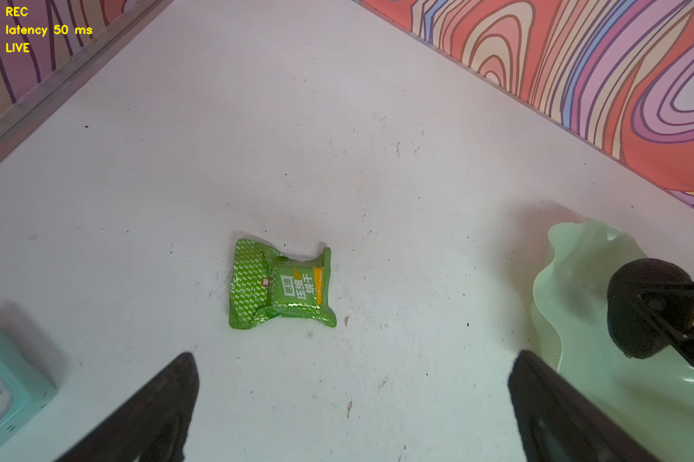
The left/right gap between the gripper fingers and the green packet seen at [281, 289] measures 0.055 meters to the left.
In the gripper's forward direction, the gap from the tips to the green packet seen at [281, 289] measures 0.138 meters.
